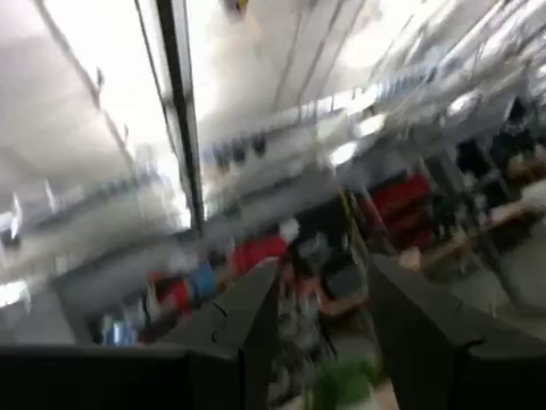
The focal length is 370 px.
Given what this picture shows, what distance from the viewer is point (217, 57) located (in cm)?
299.9

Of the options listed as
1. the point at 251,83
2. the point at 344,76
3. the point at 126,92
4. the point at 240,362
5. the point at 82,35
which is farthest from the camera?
the point at 344,76

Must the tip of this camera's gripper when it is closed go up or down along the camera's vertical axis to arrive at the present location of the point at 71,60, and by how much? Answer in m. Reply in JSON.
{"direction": "up", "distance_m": 0.955}

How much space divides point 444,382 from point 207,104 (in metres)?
3.479

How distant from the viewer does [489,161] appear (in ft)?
15.028

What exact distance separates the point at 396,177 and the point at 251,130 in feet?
6.578

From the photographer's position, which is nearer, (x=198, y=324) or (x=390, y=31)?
(x=198, y=324)

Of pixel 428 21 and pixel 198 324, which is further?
pixel 428 21

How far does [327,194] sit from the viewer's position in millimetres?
4626

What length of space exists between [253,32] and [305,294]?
2057mm

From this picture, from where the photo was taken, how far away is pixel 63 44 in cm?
230.2

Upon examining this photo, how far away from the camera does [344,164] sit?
15.625 ft

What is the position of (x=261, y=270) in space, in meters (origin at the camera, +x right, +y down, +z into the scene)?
(-0.003, 0.017, 0.095)

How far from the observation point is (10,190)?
3.201 metres

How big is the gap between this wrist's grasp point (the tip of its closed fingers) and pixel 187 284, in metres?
2.456

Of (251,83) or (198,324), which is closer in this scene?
(198,324)

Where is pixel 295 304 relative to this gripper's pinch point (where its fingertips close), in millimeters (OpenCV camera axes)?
(131, 620, 2250)

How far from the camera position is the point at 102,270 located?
434.2cm

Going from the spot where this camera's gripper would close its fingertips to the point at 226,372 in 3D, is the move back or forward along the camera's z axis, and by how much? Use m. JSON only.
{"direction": "back", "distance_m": 0.059}

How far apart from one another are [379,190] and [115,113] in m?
3.136

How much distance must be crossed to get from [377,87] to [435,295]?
4.303m

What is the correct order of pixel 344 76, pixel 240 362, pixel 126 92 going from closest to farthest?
pixel 240 362, pixel 126 92, pixel 344 76

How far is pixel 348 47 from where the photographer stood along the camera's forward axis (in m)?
3.456

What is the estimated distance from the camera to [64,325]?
163.95 inches

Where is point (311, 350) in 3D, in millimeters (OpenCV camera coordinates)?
(243, 915, 2305)

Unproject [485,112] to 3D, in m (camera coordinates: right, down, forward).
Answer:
(2.797, -1.221, 4.732)
